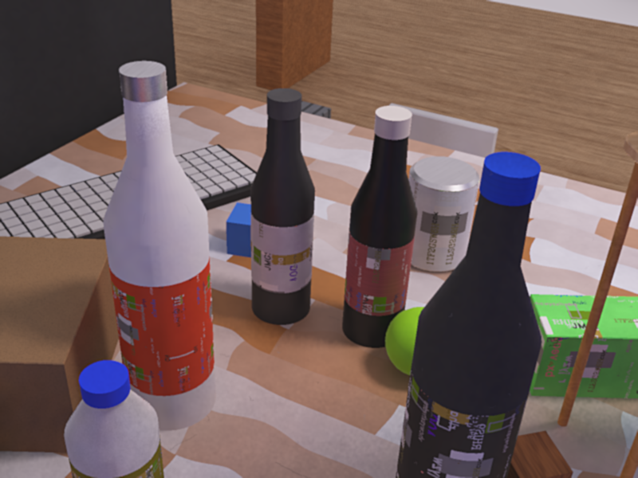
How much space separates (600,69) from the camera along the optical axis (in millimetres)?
3882

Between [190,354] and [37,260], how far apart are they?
0.574 feet

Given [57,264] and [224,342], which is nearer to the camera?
[57,264]

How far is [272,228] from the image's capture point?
2.281ft

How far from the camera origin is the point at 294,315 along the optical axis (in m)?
0.754

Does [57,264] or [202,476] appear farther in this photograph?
[57,264]

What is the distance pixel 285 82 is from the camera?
3.459 m

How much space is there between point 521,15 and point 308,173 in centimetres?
431.5

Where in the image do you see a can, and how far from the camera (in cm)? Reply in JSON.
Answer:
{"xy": [442, 211], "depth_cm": 79.5}

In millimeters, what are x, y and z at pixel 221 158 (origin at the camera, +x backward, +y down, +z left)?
(-1015, -108, 130)

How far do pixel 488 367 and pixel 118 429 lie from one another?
0.232 meters

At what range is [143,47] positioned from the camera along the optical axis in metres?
1.192

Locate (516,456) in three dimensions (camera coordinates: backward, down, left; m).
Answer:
(-0.574, 0.164, -0.149)

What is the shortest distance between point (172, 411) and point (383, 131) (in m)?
0.288

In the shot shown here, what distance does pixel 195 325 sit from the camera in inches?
23.26

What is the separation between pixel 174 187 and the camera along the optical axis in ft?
1.757

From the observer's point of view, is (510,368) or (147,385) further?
(147,385)

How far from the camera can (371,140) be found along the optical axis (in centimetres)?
111.6
